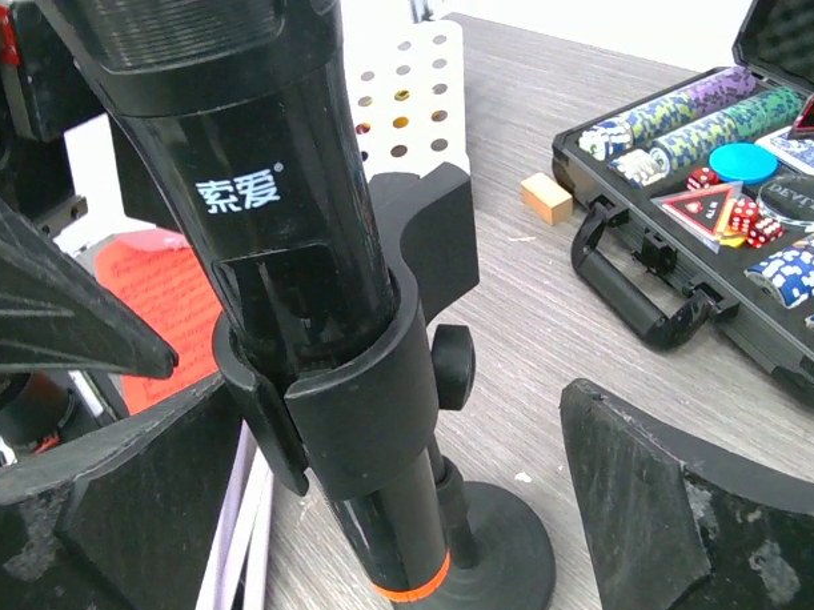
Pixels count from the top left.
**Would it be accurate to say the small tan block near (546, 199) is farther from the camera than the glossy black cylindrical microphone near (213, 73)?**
yes

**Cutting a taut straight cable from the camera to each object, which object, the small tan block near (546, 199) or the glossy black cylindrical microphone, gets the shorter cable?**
the glossy black cylindrical microphone

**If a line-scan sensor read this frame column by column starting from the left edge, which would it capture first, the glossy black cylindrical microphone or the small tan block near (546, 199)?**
the glossy black cylindrical microphone

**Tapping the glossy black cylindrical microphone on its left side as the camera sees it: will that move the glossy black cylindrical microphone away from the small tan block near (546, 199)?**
no

